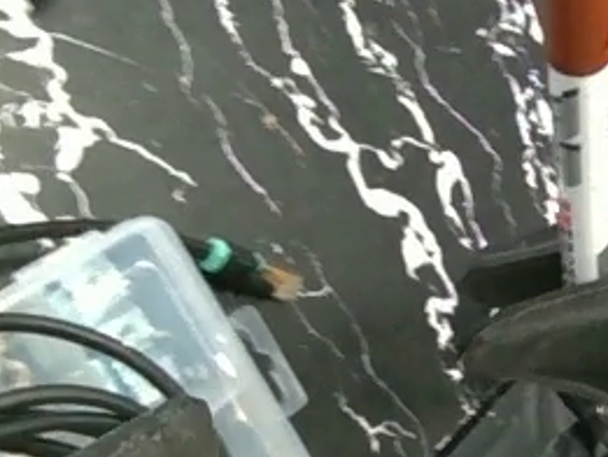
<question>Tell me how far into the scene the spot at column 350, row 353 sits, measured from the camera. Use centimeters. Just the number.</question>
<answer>43.3</answer>
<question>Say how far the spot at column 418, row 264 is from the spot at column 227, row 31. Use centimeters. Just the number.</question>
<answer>13.2</answer>
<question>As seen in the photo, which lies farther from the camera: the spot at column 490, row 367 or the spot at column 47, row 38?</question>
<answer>spot at column 47, row 38</answer>
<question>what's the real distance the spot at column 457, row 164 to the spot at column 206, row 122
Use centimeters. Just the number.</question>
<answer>13.8</answer>
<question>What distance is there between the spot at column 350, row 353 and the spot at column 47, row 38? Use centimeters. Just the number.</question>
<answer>16.9</answer>
